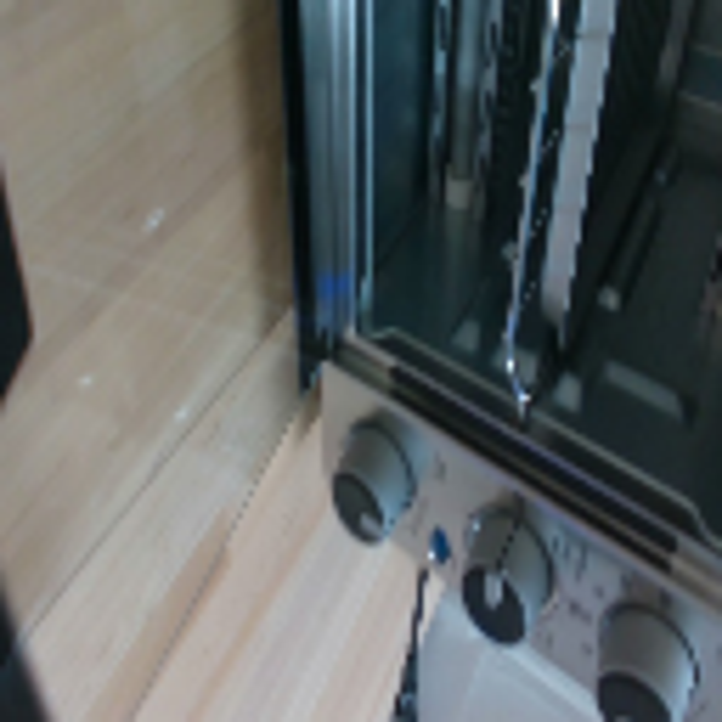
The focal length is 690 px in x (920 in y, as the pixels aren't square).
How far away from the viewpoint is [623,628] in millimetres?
265

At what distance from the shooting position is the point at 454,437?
29.0 cm

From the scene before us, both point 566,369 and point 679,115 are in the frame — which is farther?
point 679,115

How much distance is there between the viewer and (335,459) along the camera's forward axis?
1.114 ft

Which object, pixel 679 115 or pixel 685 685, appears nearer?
pixel 685 685

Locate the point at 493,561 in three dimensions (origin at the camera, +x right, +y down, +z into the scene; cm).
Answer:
(5.2, 6.0, 27.6)

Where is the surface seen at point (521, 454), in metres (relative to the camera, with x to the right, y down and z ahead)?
(0.064, 0.028, 0.279)

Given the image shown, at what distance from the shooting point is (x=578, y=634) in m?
0.290

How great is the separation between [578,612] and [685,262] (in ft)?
0.461

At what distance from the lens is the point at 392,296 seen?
31.9cm

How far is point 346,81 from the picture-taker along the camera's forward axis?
25.6cm

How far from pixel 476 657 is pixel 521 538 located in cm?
48.7

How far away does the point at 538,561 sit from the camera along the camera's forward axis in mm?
280

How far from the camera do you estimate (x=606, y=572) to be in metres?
0.271

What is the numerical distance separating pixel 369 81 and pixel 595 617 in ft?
0.599

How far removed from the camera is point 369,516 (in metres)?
0.303

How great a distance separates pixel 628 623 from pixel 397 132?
17.9 cm

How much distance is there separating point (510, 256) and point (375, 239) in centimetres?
6.9

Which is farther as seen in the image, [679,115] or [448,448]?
[679,115]

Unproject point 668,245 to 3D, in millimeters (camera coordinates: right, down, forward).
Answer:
(150, -42, 345)

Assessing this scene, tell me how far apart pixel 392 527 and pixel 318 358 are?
0.216ft
